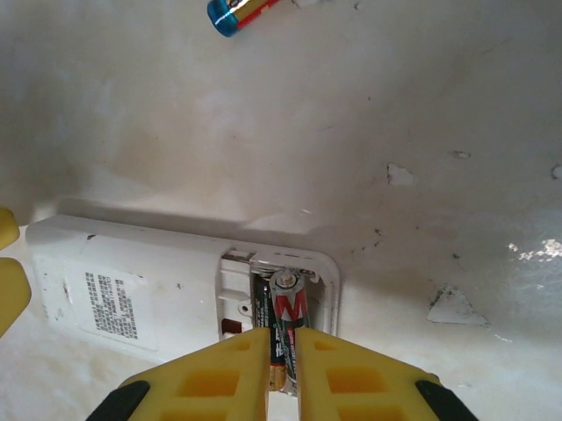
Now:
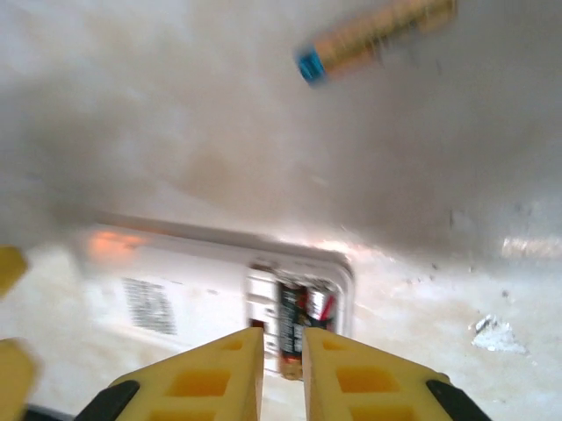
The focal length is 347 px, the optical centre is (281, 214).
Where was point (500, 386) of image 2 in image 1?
[463, 367]
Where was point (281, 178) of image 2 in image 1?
[212, 148]
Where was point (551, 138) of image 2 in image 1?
[479, 70]
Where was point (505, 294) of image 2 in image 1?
[455, 256]
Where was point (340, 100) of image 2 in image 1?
[261, 55]
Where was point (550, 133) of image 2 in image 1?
[477, 65]
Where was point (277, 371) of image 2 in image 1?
hidden
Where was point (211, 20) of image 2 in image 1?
out of view
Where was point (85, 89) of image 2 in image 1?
[18, 74]
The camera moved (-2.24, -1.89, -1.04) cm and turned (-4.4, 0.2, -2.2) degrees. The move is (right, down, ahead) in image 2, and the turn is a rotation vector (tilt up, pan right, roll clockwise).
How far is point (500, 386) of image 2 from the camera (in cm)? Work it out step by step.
Match in image 1: (463, 367)
Lens distortion: small
Without the rotation = (463, 367) rotated by (4.4, -0.2, 2.2) degrees = (451, 342)
Parallax in x = 451 − 500 = -49 px
Pixels from centre = 451 − 281 = 170 px
Depth = (focal length × move right − pixels from centre × move ahead) / parallax = (347 × (-2.24) − 170 × (-1.04)) / (-49) = (-777.28 − (-176.8)) / (-49) = -600.48 / (-49) = 12.3 cm
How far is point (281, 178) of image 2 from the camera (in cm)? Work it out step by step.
Match in image 1: (212, 148)
Lens distortion: small
Without the rotation = (212, 148) rotated by (4.4, -0.2, 2.2) degrees = (213, 117)
Parallax in x = 213 − 281 = -68 px
Pixels from centre = 213 − 281 = -68 px
Depth = (focal length × move right − pixels from centre × move ahead) / parallax = (347 × (-2.24) − (-68) × (-1.04)) / (-68) = (-777.28 − 70.72) / (-68) = -848 / (-68) = 12.5 cm
